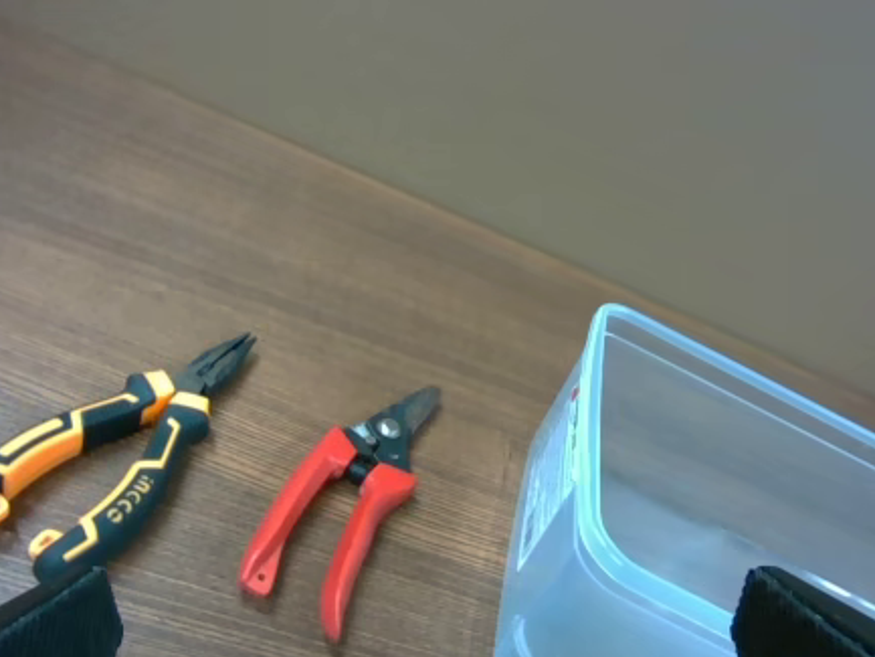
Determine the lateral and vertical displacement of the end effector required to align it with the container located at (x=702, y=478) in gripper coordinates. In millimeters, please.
Right 153 mm, down 149 mm.
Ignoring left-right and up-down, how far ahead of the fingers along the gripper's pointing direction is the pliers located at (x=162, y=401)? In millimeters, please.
182 mm.
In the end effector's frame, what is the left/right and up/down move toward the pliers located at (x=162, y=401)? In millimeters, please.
Left 119 mm, down 69 mm.
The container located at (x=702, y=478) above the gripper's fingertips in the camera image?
Yes.
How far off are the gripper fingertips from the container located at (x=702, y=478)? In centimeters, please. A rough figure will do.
32 cm.
